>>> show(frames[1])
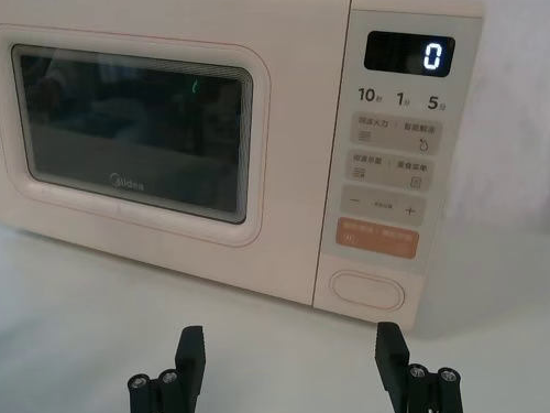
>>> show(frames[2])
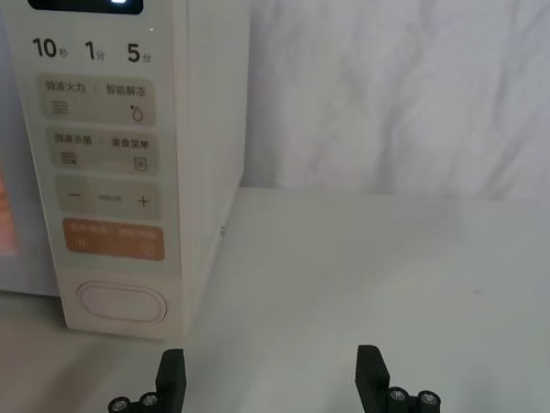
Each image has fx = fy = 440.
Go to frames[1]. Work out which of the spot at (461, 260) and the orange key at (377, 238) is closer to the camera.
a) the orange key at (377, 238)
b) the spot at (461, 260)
a
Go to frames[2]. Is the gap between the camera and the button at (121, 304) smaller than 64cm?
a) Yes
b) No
a
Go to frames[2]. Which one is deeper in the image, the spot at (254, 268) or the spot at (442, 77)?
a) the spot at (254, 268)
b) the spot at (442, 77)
b
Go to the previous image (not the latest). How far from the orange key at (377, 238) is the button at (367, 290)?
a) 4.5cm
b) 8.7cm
a
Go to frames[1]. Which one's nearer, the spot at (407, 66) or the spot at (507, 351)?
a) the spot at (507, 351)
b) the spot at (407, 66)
b
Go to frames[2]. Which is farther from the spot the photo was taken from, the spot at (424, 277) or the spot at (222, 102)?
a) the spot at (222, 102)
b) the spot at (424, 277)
b
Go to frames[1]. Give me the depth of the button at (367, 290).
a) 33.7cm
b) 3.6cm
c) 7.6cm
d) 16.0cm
a
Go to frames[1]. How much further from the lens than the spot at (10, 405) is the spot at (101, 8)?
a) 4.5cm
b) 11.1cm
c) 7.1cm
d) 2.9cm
a
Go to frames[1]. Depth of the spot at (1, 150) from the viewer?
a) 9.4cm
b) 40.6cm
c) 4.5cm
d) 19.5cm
b
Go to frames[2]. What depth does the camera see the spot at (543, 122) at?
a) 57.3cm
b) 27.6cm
a
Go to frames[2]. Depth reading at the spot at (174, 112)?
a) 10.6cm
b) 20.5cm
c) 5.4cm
b
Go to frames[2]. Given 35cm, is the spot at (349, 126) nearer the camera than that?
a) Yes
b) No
b
